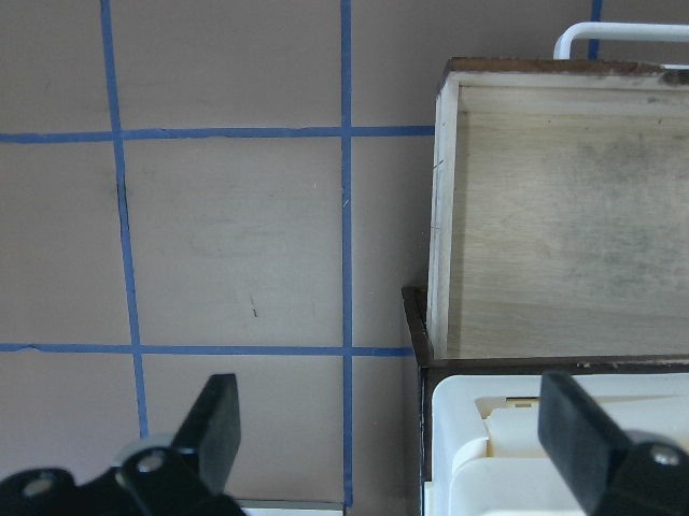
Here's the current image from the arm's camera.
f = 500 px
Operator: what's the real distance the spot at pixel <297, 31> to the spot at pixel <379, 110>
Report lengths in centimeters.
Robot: 11.1
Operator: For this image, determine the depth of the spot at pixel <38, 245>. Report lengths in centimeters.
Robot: 55.1
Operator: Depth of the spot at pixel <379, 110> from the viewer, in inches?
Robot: 20.0
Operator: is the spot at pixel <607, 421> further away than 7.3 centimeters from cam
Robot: yes
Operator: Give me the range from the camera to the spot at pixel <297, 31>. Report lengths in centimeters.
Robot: 49.6
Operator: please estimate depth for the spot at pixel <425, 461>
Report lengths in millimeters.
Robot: 347
